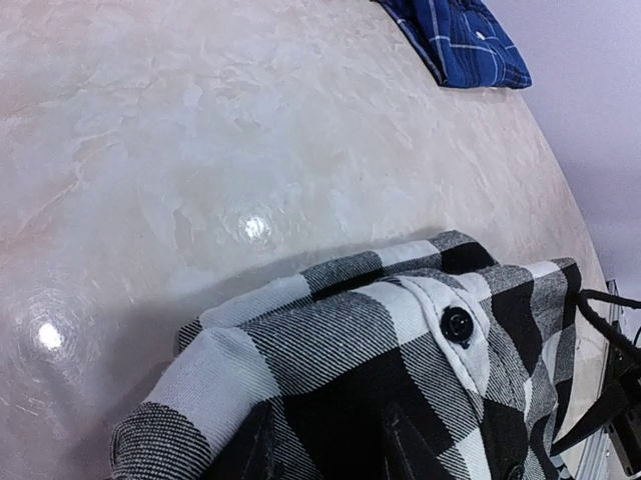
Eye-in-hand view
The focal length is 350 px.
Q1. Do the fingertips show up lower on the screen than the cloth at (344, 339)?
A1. yes

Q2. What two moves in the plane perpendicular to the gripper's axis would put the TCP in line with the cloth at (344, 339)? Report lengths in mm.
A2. right: 5 millimetres; up: 21 millimetres

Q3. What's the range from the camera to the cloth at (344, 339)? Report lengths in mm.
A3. about 95 millimetres

